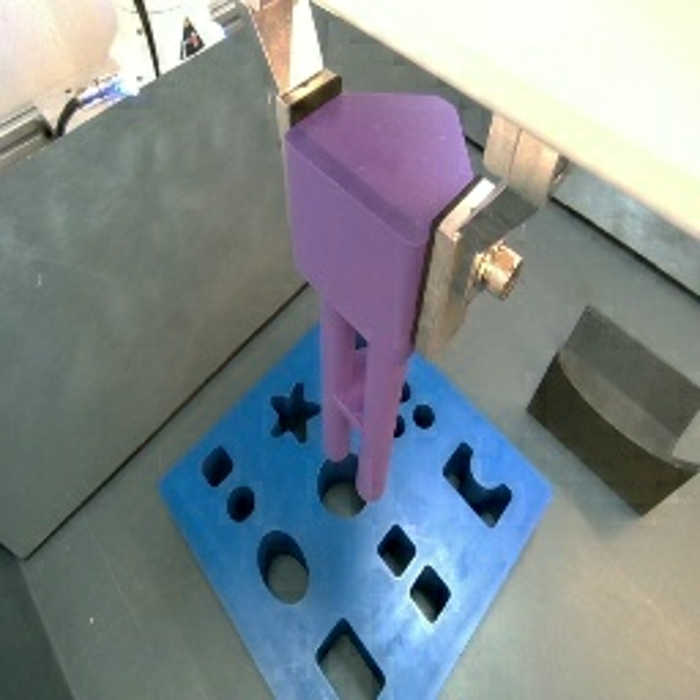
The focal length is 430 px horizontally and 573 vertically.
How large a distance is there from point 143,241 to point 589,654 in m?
0.45

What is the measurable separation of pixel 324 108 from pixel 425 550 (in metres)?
0.25

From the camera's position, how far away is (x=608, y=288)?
1.599 feet

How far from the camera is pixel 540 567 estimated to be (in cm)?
35.6

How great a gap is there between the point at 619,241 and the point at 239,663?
1.744 feet

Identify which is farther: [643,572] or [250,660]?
[643,572]

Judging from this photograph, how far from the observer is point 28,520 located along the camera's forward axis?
35.6 centimetres

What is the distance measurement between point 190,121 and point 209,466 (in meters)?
0.23

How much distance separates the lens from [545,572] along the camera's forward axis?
13.93 inches

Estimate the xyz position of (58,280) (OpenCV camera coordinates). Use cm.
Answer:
(-23.0, -4.4, 34.5)

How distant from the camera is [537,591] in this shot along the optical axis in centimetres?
34.8

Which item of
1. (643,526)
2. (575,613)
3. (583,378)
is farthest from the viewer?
(583,378)

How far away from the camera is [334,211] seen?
0.13 metres

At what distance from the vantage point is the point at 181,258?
40.4cm

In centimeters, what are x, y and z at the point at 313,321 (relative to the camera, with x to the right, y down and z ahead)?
(-3.1, -2.6, 47.2)

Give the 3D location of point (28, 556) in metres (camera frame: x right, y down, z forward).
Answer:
(-0.268, 0.131, 0.363)

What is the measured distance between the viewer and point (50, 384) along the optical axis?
35.0 cm

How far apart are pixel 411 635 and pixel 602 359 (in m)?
0.29

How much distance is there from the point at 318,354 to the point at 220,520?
13.7 cm

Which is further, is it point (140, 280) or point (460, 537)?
point (140, 280)

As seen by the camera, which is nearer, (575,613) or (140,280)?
(575,613)

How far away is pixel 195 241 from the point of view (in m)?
0.41

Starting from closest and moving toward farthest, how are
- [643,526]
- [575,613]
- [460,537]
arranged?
[460,537] → [575,613] → [643,526]
